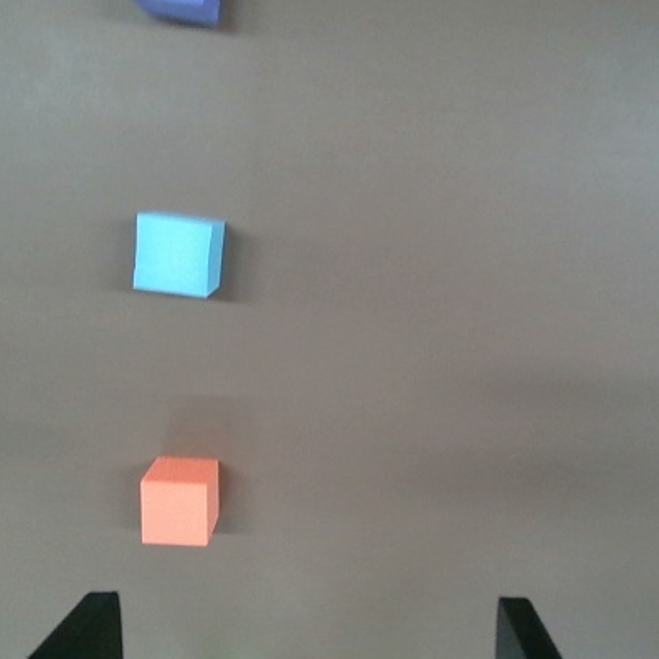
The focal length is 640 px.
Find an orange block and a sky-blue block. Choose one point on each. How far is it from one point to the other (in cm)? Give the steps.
Orange block: pixel (179, 486), depth ≈ 58.0 cm
Sky-blue block: pixel (179, 246), depth ≈ 51.8 cm
Offset in the image plane ≈ 20.6 cm
Depth offset = 58.0 − 51.8 = 6.2 cm
Straight-line distance = √(offset in the image plane² + depth offset²) = √(20.6² + 6.2²) = 21.5 cm
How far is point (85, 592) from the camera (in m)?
0.671
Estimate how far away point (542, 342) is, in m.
0.615
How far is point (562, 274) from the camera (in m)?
0.598
